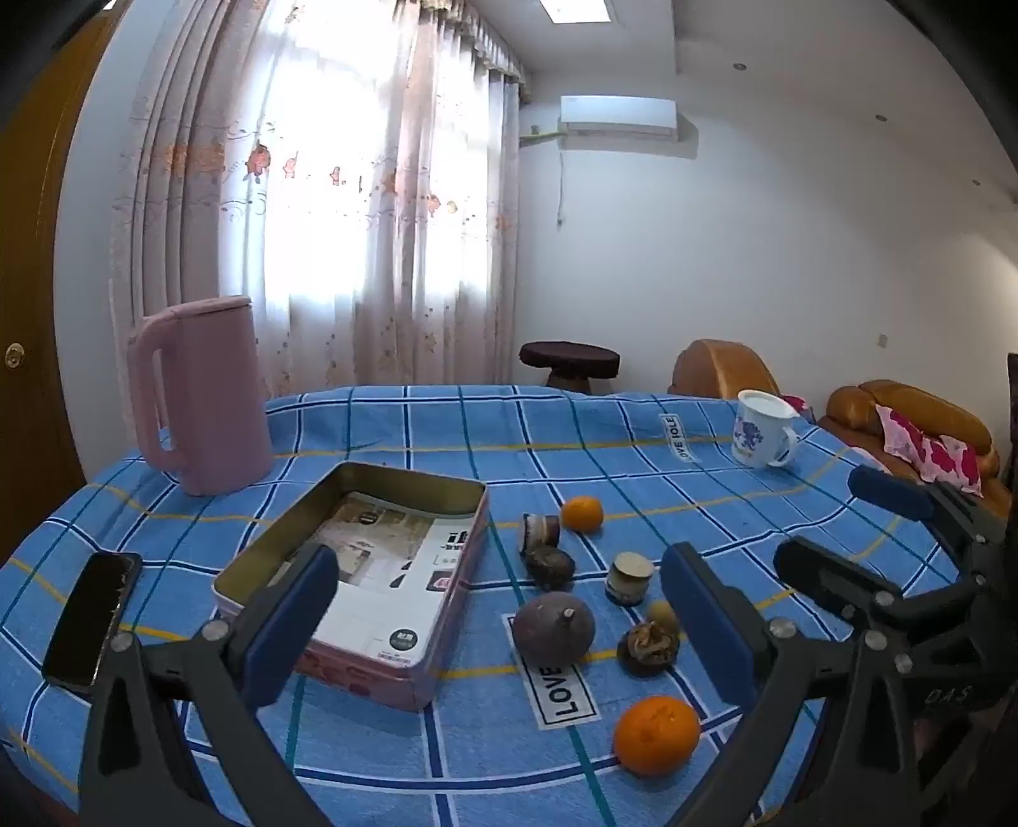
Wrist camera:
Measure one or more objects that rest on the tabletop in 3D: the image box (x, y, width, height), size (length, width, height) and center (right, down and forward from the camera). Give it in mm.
small cylindrical food piece: [605, 552, 49, 54]; [32, 29, 27]; [91, 126, 268] mm

